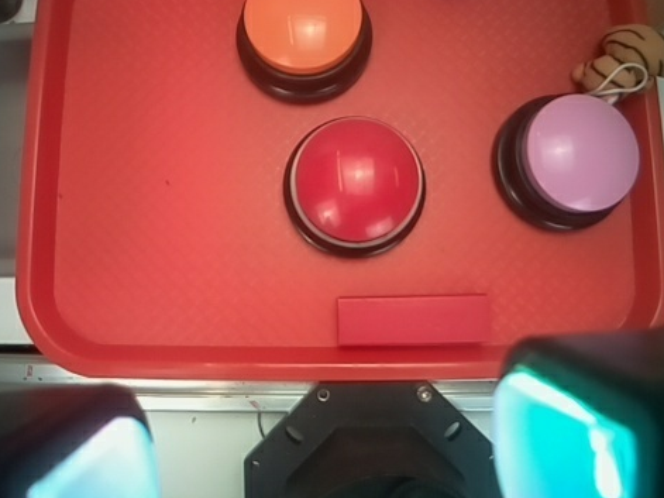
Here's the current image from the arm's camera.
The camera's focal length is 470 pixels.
sensor-to-striped toy distance: 10.7 inches
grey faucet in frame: No
sensor-to-point at (291, 100) distance: 11.7 inches
sensor-to-point at (169, 354) distance: 11.1 inches
line length the pink button at (580, 154) to the point at (498, 43): 3.9 inches
